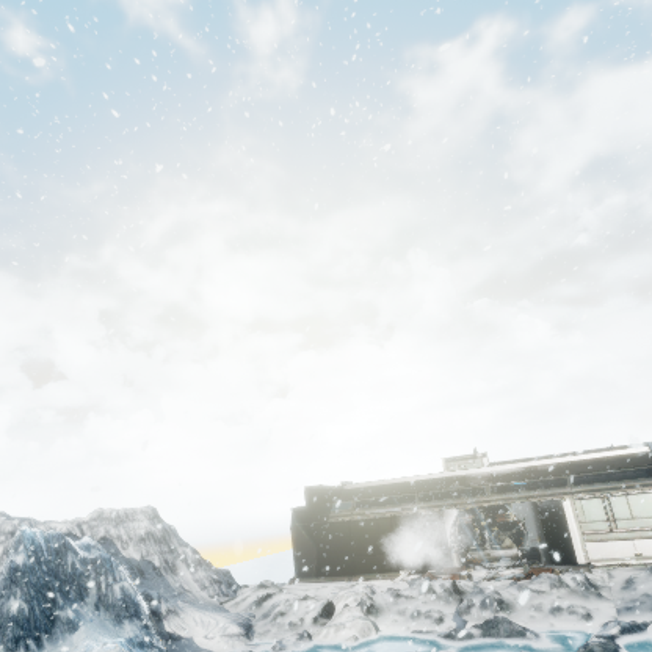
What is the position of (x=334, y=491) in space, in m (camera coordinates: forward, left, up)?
(29.91, -0.44, -10.26)

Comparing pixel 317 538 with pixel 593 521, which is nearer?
pixel 593 521

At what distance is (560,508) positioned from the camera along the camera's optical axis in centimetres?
2234

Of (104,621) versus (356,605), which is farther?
(356,605)

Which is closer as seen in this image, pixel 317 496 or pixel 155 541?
pixel 155 541

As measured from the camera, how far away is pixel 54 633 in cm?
1635

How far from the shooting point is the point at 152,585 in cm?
2179

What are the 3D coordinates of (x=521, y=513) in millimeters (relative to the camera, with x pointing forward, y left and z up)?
(22361, -8616, -8538)

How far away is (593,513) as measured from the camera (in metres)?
21.6

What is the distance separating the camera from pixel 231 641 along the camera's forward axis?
60.2ft

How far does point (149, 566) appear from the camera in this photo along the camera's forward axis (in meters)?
22.8

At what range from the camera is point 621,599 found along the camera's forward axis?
17870mm

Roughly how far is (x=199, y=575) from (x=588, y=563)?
58.0 ft

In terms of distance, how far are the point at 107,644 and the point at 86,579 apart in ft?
18.6

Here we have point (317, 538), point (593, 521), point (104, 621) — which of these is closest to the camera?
point (104, 621)

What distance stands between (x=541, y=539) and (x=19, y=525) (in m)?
23.4

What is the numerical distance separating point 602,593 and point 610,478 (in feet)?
39.4

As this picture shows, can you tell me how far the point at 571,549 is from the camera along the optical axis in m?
21.8

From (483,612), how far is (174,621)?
12.1 meters

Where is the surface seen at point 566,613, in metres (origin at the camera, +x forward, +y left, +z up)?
(17.08, -8.18, -9.99)

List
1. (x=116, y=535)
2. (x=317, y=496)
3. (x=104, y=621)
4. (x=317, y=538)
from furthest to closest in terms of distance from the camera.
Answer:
(x=317, y=496) > (x=317, y=538) > (x=116, y=535) > (x=104, y=621)

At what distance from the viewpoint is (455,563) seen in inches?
927

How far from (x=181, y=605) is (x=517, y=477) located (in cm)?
1710
